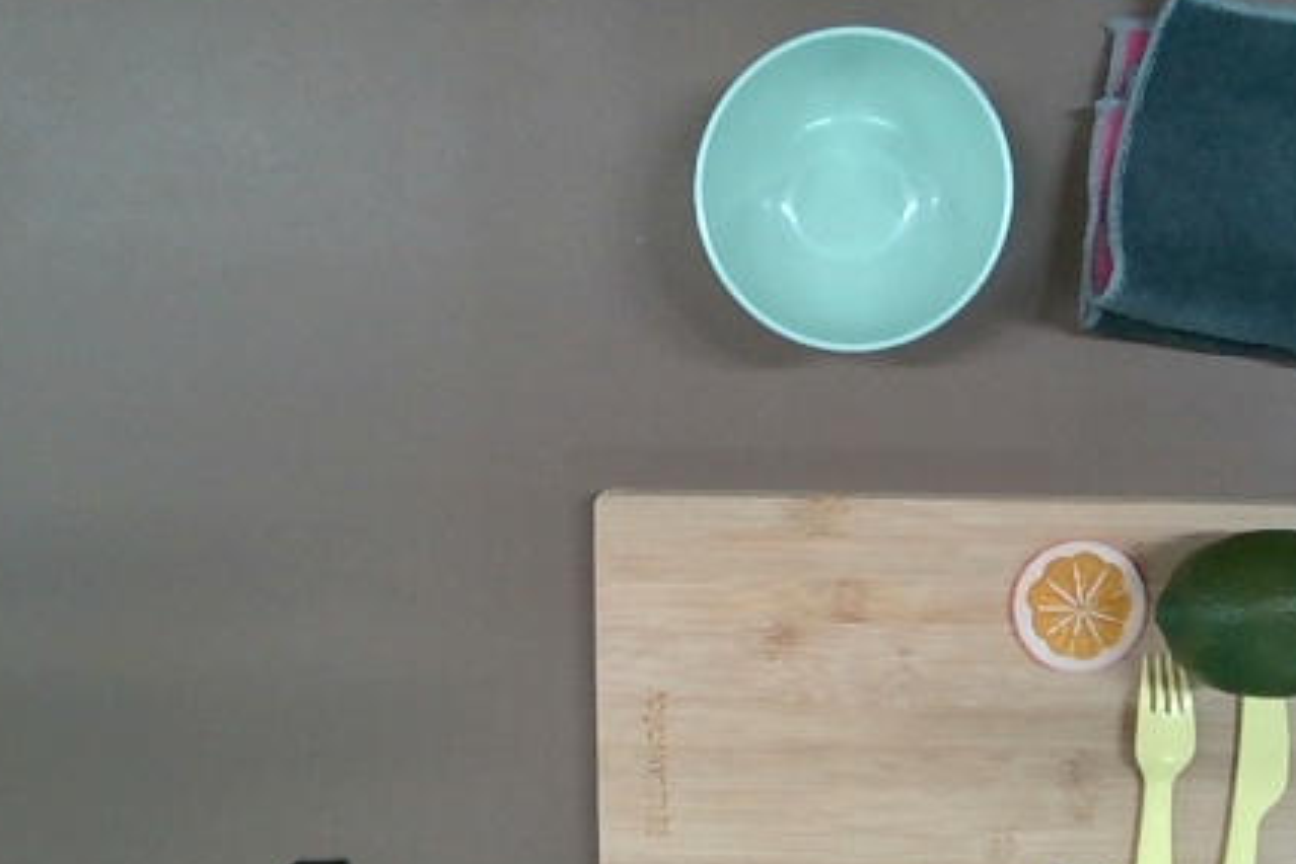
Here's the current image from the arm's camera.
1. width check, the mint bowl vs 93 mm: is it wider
Yes
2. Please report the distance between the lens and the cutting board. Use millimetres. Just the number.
522
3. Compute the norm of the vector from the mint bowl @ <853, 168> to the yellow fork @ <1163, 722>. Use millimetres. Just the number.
269
